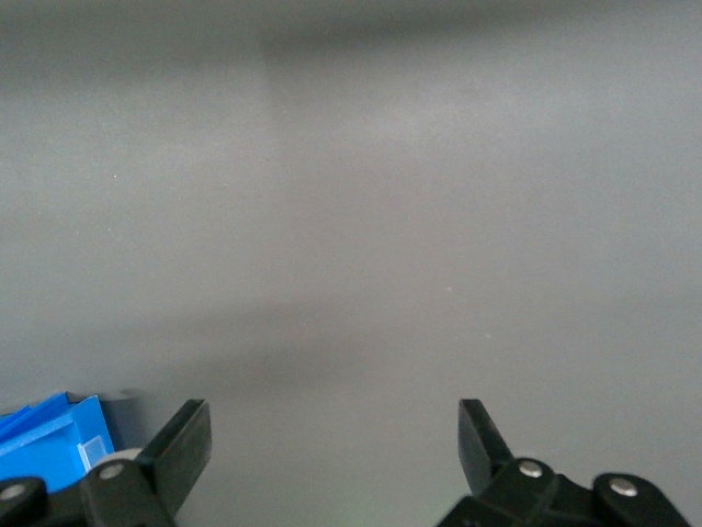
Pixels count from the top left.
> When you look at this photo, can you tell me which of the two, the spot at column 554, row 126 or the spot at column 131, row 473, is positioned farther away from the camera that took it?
My answer is the spot at column 554, row 126.
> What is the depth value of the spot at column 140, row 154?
Around 539 millimeters.
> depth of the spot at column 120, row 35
I'd say 511 millimeters.
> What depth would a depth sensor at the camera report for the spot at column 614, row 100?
It's roughly 524 millimeters from the lens.
